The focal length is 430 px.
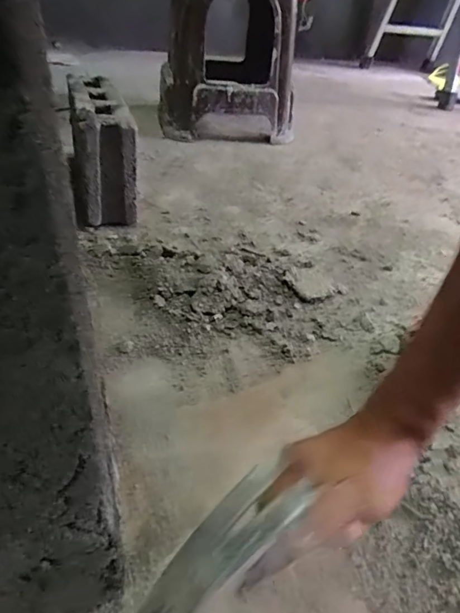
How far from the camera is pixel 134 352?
596mm

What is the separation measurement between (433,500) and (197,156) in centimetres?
108.6

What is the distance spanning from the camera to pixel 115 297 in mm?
699

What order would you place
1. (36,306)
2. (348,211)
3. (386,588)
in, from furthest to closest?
(348,211) > (386,588) > (36,306)

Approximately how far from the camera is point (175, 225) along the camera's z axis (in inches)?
36.02

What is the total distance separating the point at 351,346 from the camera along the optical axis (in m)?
0.647

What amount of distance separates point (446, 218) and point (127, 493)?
0.978 m

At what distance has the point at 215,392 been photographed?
1.840 ft

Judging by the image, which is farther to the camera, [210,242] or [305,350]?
[210,242]

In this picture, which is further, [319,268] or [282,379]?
[319,268]

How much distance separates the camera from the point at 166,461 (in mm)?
475

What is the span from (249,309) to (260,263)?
14.5 cm

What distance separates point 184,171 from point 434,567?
102.8cm

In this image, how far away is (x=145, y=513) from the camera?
0.428 meters

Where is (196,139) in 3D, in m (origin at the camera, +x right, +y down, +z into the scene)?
(-0.107, -0.528, 1.360)

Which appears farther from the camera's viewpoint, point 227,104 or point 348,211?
point 227,104

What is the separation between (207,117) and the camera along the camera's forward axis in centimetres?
135.5

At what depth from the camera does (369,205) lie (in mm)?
1084

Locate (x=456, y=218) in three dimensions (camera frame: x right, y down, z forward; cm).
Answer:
(55.8, -21.8, 105.7)

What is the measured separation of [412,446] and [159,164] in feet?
3.446

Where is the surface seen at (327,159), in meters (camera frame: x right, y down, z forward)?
(0.317, -0.474, 1.388)

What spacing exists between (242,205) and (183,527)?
2.515 feet

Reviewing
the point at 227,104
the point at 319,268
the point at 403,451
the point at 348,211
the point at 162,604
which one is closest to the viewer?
the point at 162,604
